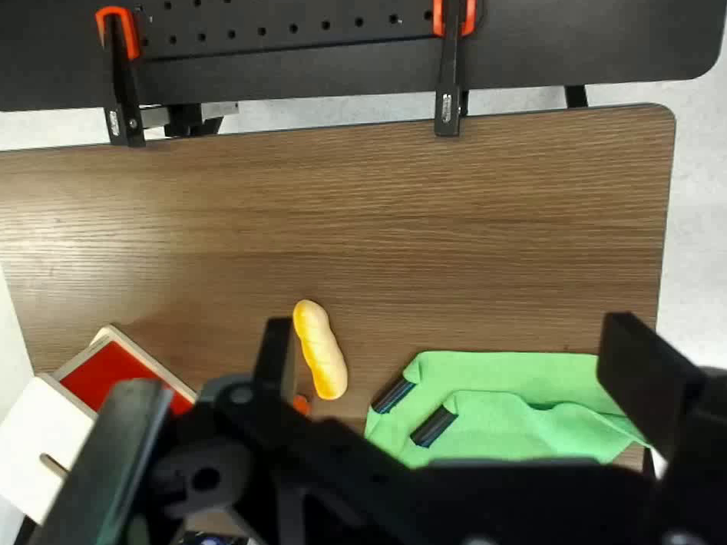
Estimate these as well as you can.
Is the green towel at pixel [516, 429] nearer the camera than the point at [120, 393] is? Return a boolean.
False
